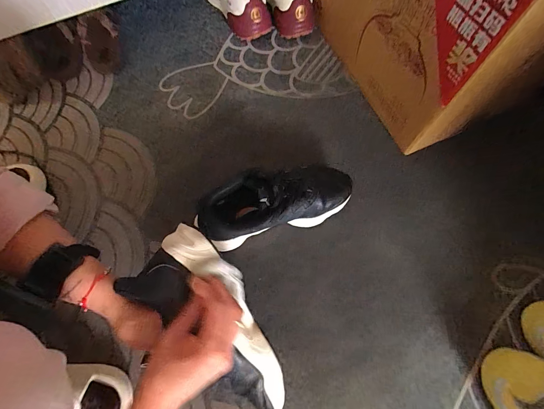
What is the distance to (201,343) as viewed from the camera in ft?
0.882

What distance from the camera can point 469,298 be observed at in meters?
0.466

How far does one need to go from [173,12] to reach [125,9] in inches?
4.45

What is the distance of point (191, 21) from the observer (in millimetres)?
729

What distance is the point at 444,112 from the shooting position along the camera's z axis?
1.462ft

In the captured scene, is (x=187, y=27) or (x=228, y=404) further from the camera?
(x=187, y=27)

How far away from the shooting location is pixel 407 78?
0.481m

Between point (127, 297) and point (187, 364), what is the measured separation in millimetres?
111

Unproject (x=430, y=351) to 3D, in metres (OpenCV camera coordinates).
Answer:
(0.248, 0.230, 0.443)

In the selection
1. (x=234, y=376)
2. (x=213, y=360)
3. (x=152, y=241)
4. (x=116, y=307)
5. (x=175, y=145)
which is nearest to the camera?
(x=213, y=360)

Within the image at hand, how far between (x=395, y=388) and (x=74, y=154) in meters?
0.721

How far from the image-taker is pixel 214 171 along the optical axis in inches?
23.12

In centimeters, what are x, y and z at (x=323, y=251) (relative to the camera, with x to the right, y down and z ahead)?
(9.0, 8.2, 49.8)

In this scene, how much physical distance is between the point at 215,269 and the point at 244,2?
0.607 metres

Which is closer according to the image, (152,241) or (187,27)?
(152,241)

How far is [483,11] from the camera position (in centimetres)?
33.1

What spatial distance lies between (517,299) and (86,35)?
3.346ft

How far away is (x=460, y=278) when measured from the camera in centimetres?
47.4

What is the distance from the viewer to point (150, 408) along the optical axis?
260mm

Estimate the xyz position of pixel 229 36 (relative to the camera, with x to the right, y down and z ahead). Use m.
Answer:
(-0.103, -0.412, 0.695)

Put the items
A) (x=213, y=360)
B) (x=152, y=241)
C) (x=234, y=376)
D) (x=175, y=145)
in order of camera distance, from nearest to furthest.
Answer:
(x=213, y=360) → (x=234, y=376) → (x=152, y=241) → (x=175, y=145)

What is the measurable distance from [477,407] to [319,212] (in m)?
0.369

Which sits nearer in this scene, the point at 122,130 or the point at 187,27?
the point at 122,130
